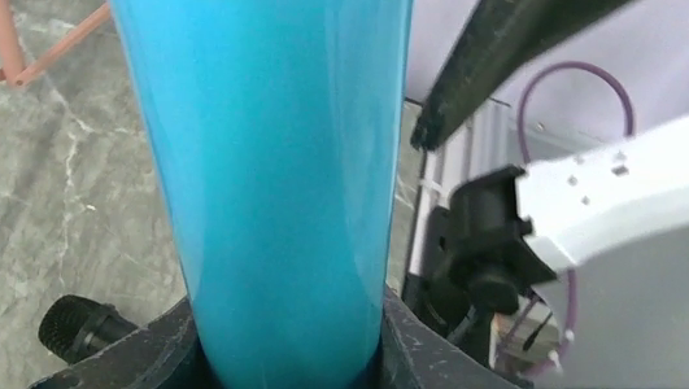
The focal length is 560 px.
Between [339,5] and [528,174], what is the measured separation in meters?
0.360

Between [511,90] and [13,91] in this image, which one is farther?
[511,90]

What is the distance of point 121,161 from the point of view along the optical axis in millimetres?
507

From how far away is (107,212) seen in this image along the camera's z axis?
0.475 meters

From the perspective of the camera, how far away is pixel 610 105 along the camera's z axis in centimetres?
66.5

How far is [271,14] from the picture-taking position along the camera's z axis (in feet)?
0.177

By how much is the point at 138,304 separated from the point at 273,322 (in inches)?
15.40

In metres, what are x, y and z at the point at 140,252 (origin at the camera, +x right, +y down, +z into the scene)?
(-0.171, 0.048, 0.461)

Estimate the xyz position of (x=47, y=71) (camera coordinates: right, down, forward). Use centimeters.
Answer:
(-29.4, -12.1, 54.6)

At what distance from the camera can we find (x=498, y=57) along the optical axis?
94 millimetres

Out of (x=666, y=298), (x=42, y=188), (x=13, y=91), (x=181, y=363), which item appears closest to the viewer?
(x=181, y=363)

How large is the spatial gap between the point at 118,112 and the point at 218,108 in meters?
0.527

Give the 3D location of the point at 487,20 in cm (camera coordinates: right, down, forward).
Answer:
(2.3, -2.9, 9.4)

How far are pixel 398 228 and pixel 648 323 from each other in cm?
26.2

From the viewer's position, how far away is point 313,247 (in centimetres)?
7.5

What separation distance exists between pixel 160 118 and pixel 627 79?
0.675 metres

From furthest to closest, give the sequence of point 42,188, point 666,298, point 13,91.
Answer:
1. point 666,298
2. point 13,91
3. point 42,188

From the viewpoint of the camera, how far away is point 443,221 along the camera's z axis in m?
0.561

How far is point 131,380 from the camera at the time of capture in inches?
3.00

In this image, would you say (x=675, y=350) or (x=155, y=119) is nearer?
(x=155, y=119)

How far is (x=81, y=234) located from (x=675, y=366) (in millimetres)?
554

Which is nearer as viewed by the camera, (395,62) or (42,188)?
(395,62)

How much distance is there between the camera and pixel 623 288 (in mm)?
569
